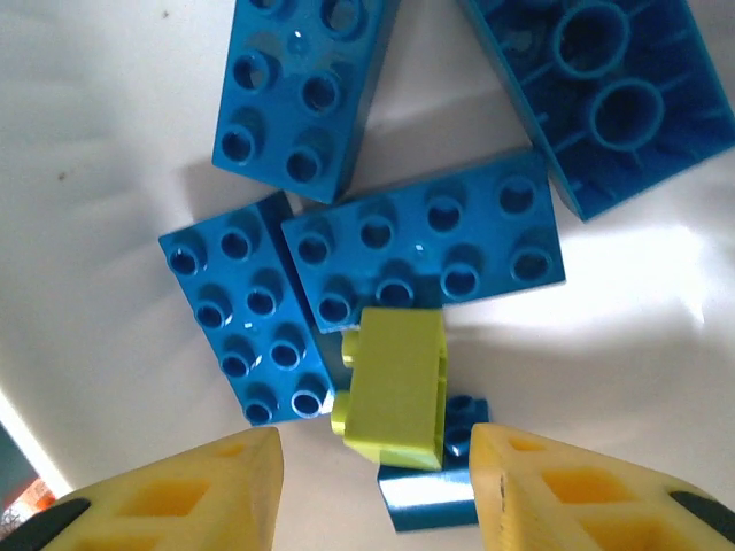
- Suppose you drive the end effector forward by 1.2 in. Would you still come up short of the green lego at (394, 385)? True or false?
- False.
